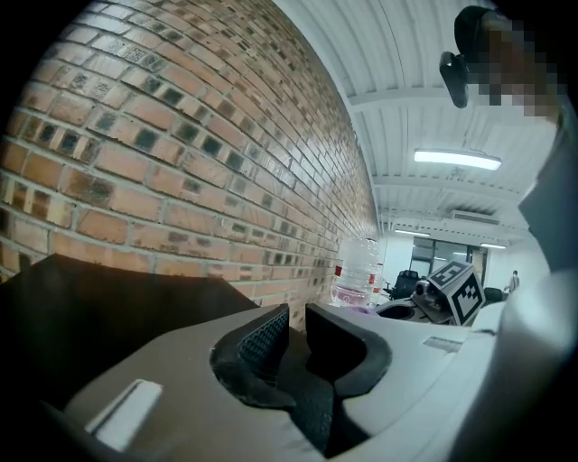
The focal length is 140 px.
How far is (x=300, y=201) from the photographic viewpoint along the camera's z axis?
1.905 feet

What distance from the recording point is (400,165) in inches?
74.23

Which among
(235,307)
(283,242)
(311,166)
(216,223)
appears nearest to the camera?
(235,307)

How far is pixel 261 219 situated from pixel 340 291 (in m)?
0.610

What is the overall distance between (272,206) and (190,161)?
0.913ft

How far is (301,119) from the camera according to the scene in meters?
0.508

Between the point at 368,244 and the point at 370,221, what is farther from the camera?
the point at 370,221

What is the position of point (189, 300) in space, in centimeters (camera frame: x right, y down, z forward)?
(-17.7, 11.8, 18.4)

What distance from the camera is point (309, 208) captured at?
0.645 metres

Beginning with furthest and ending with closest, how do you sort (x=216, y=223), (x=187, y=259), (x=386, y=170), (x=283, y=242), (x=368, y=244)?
(x=386, y=170), (x=368, y=244), (x=283, y=242), (x=216, y=223), (x=187, y=259)

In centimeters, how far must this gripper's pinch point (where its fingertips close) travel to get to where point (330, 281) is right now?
104.4

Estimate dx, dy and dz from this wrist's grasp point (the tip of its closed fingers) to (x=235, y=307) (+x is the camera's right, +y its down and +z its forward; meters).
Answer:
(-0.112, 0.082, 0.106)

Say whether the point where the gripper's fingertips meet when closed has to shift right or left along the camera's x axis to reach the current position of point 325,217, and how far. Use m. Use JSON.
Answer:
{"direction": "right", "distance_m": 0.186}

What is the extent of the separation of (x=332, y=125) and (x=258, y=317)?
1.057 metres

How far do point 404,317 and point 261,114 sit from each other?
0.624 m

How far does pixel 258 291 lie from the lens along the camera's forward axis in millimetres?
458

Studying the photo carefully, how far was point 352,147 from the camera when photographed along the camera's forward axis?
1109mm

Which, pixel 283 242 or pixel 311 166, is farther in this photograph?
pixel 311 166

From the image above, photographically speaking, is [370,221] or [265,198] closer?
[265,198]

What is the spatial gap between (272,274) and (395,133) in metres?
2.282

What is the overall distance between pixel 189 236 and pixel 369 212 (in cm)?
250.7

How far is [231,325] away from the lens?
7.1cm

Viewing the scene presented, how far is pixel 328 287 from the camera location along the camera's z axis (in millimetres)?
1012

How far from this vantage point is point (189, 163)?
244 mm

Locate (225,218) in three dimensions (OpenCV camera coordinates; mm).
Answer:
(-179, -35, 337)

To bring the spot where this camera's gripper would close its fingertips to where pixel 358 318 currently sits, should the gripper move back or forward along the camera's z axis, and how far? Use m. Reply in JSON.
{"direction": "back", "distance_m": 0.038}

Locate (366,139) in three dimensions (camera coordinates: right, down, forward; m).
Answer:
(1.090, -1.384, 1.656)
